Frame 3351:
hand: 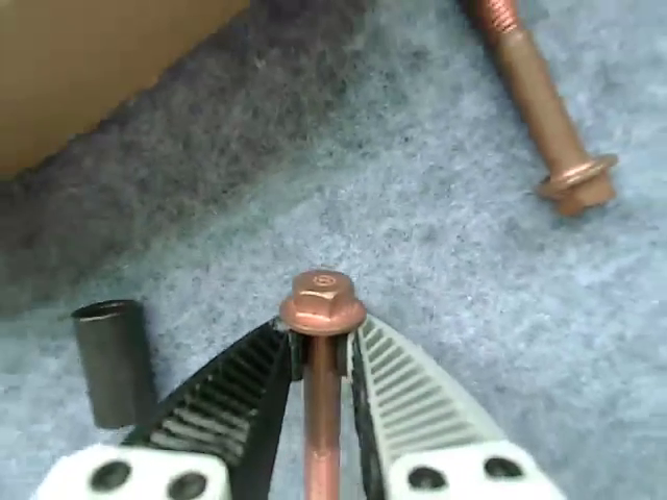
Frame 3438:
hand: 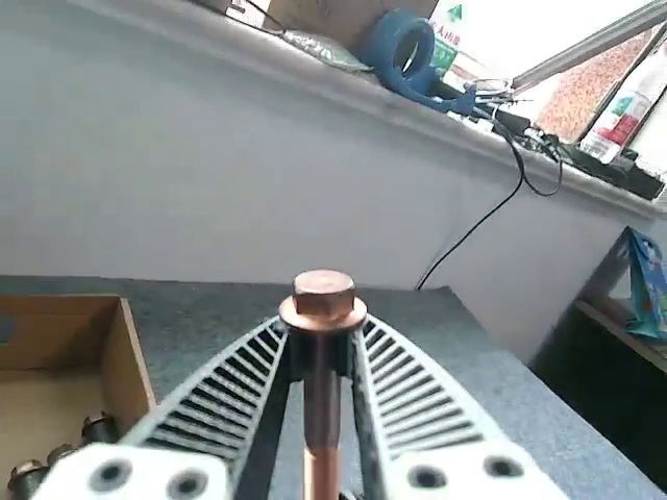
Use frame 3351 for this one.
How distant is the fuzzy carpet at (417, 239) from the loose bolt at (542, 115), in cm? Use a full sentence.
The actual distance between the loose bolt at (542, 115) and the fuzzy carpet at (417, 239) is close to 4.4 cm.
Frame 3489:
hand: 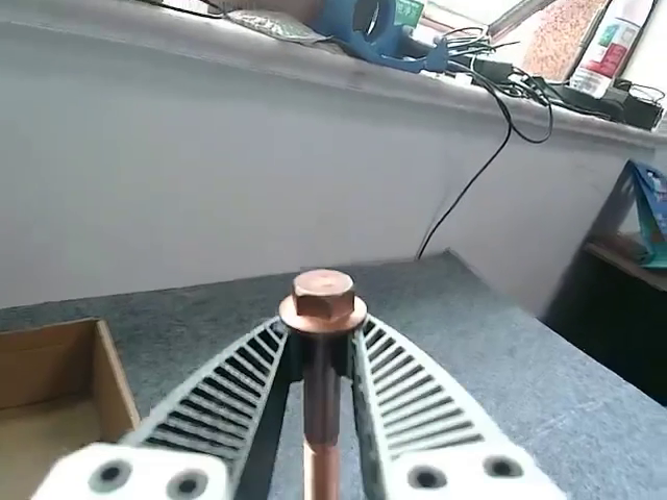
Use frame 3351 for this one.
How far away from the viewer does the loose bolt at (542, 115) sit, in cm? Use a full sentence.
Seen from the camera, the loose bolt at (542, 115) lies at a depth of 12.0 cm.
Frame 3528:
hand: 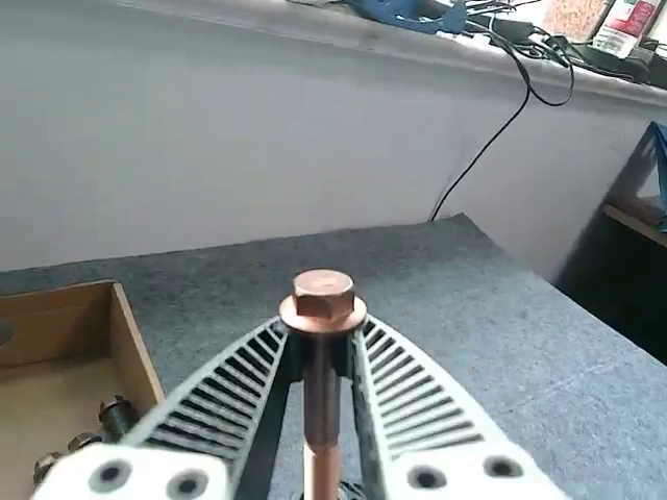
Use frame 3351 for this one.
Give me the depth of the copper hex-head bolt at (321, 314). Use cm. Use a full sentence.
The distance from the camera to the copper hex-head bolt at (321, 314) is 11.0 cm.
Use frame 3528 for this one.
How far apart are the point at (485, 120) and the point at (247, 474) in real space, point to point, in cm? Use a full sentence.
Measured point to point, the point at (485, 120) and the point at (247, 474) are 69.4 cm apart.
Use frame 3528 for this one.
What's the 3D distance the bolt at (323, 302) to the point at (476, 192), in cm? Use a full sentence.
The straight-line distance between the bolt at (323, 302) and the point at (476, 192) is 71.8 cm.
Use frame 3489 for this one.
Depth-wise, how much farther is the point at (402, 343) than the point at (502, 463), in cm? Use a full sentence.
With the point at (502, 463) set to zero depth, the point at (402, 343) sits at 3.1 cm.
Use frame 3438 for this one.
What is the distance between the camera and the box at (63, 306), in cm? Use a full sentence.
Seen from the camera, the box at (63, 306) lies at a depth of 33.4 cm.
